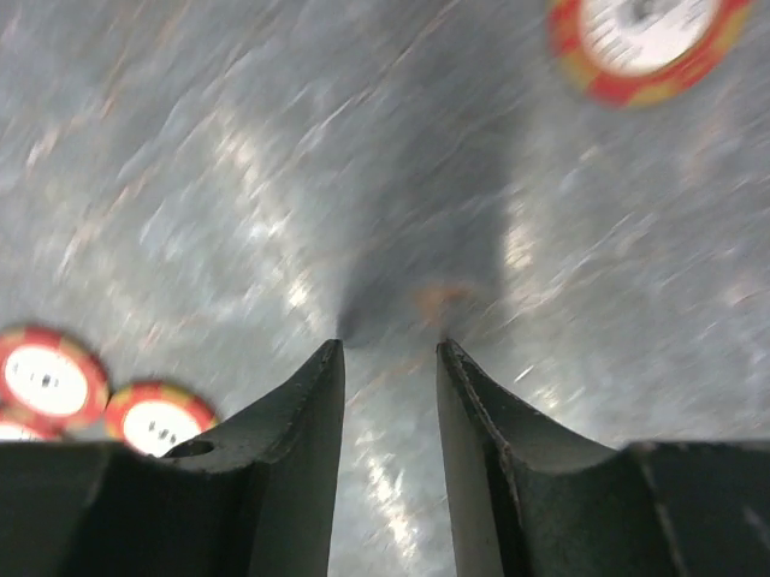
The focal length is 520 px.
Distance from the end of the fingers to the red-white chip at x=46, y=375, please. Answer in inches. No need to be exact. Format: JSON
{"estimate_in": 4}
